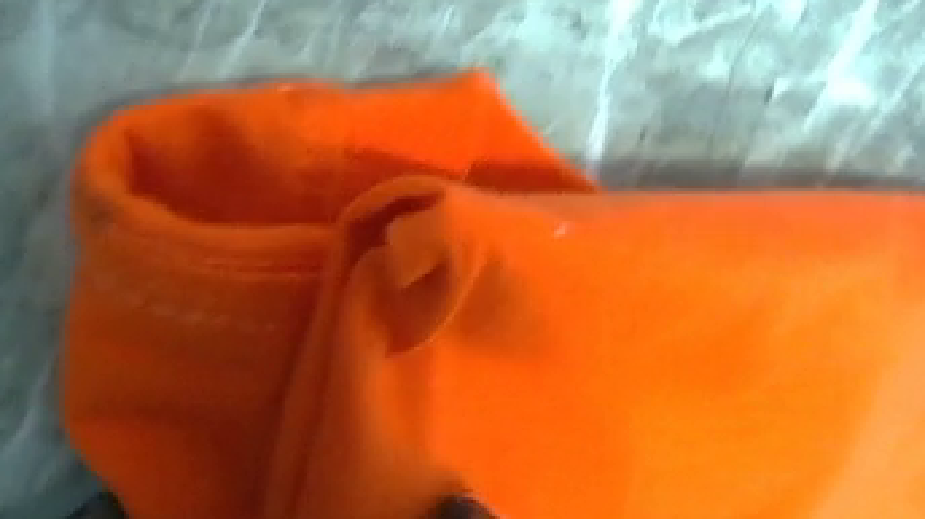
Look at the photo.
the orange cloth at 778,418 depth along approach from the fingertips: 24 mm
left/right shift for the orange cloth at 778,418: 79 mm to the right
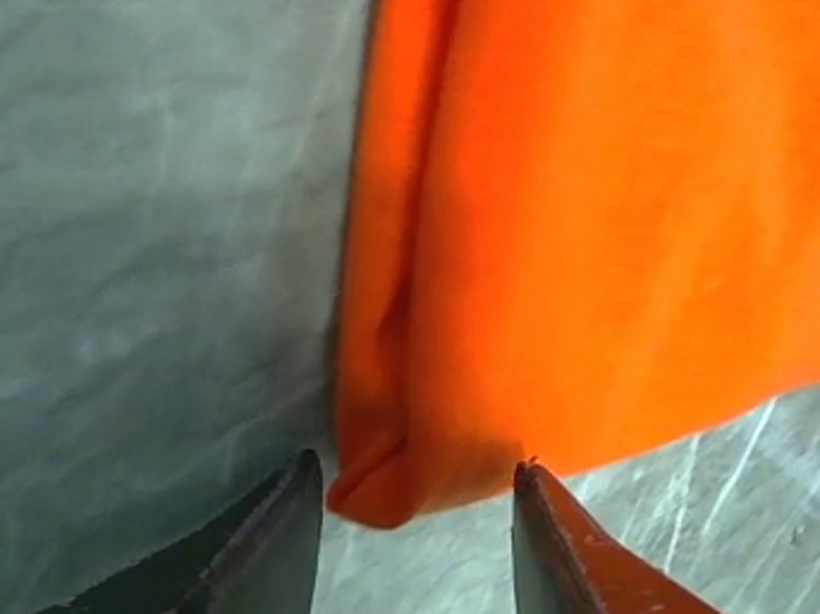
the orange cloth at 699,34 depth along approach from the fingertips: 57 mm
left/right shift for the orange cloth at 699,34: 46 mm to the right
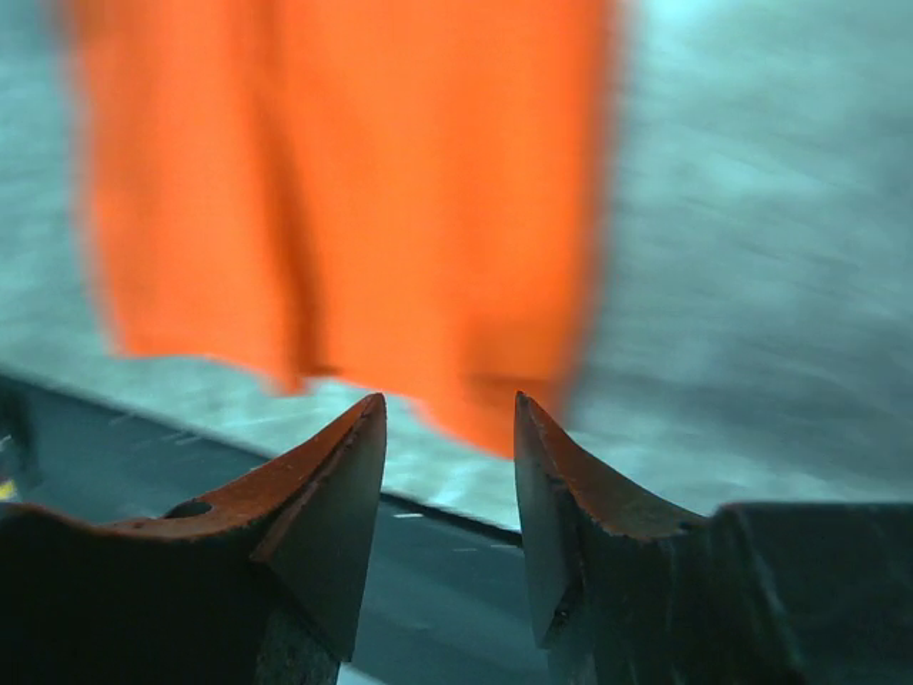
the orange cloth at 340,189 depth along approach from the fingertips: 72 mm
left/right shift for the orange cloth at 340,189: 37 mm to the left
